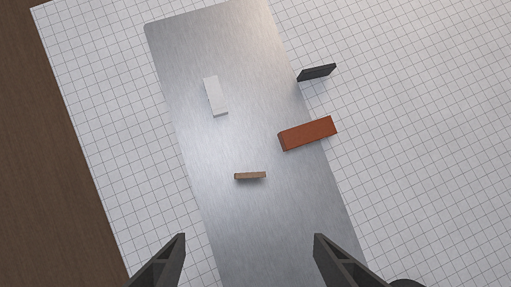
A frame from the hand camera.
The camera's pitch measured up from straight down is 11°.
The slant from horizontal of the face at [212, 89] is 0°.
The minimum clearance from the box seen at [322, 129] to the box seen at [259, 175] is 4.8 cm.
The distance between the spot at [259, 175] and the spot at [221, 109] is 12.0 cm.
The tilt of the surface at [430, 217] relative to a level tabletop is 0°.
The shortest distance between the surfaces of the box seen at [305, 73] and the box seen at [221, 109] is 12.2 cm.
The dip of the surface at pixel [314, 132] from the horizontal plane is 0°.
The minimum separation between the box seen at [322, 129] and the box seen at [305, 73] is 6.7 cm.
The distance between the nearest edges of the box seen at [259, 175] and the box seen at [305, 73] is 15.8 cm.
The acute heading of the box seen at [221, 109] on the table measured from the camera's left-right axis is 73°.
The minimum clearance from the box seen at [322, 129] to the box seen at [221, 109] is 8.2 cm.
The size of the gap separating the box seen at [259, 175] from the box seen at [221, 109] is 9.2 cm.
